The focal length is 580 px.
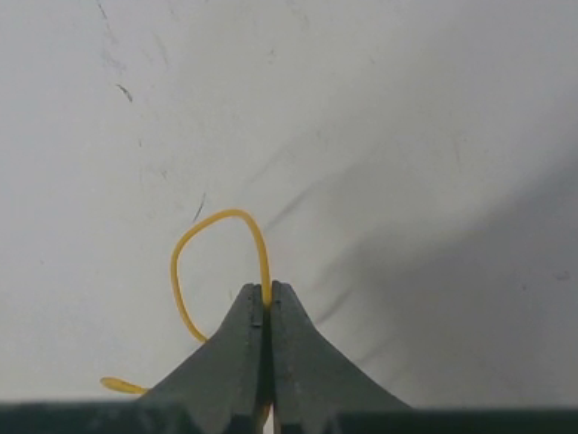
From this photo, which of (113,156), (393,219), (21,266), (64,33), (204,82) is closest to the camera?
(393,219)

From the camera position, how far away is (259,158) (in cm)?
20.5

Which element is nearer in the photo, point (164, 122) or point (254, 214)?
point (254, 214)

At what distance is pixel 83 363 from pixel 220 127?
0.15 m

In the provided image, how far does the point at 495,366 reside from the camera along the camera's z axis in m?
0.16

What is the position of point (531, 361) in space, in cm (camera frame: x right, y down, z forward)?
(6.2, 3.7, 15.0)

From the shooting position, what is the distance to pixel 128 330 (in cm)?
26.3

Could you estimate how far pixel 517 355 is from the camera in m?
0.15

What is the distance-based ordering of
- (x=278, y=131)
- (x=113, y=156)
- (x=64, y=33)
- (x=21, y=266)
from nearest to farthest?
(x=278, y=131), (x=113, y=156), (x=64, y=33), (x=21, y=266)

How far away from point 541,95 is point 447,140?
0.03m

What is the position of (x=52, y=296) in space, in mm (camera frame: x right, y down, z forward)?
(-126, 43, 305)

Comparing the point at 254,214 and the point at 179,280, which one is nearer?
the point at 254,214

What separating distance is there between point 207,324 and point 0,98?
0.20 meters

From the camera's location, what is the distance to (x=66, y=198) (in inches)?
11.47

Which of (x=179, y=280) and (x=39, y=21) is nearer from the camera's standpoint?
(x=179, y=280)

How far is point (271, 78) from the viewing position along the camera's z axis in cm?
20.0

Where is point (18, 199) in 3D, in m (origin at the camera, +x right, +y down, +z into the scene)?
(-0.154, -0.010, 0.325)

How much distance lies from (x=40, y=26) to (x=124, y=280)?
0.470ft

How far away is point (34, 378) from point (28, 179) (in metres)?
0.11

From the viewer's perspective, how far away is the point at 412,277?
0.557ft

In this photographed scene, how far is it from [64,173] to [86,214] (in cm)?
2.8

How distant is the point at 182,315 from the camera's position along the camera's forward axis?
0.24 metres

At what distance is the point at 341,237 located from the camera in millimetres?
185
